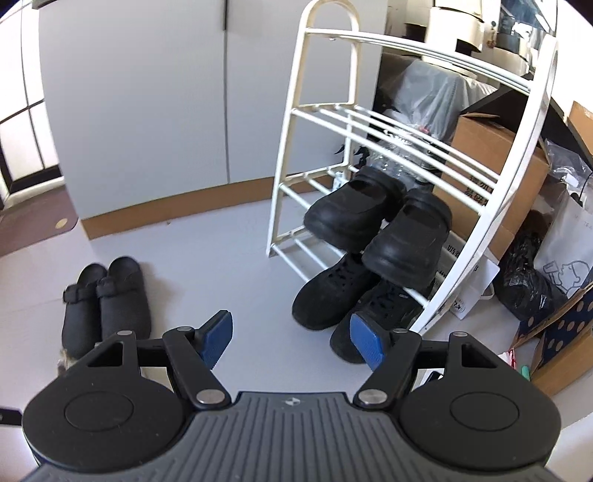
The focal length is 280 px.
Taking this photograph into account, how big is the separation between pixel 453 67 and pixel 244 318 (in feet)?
3.285

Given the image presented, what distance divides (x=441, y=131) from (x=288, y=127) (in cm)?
58.4

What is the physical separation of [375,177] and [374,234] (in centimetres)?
10.0

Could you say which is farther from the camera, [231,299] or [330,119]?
[330,119]

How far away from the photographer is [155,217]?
76.7cm

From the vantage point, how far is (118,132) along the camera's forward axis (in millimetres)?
541

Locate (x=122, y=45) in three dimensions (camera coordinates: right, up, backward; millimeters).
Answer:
(-393, 472, -398)

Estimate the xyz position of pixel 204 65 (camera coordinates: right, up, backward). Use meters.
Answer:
(-0.219, 0.452, -0.527)

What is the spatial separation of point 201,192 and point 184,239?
5.97 inches

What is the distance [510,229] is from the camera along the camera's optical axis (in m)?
0.566

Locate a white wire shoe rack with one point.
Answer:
[319,122]

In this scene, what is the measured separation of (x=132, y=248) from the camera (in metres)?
0.699

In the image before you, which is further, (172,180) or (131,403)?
(172,180)

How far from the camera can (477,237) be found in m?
0.281

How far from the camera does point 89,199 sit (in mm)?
614

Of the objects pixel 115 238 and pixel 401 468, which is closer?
pixel 401 468

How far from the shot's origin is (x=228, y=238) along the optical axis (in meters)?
0.756

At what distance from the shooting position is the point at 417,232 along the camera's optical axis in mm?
379
